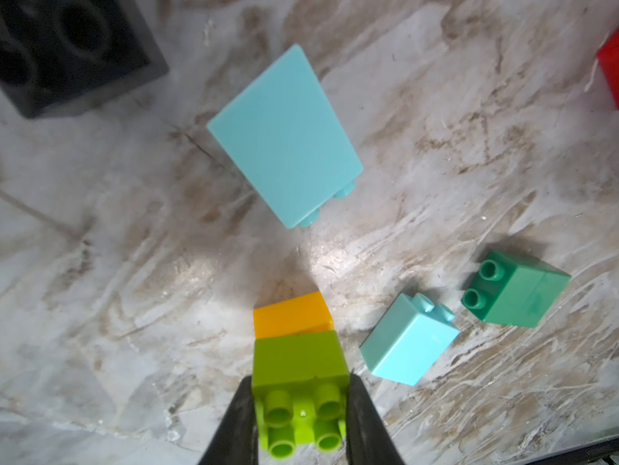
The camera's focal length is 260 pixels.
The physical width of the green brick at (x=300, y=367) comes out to 3.0 centimeters.
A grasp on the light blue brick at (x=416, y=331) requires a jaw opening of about 4.4 centimeters.
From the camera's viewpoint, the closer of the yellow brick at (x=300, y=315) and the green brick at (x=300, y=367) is the green brick.
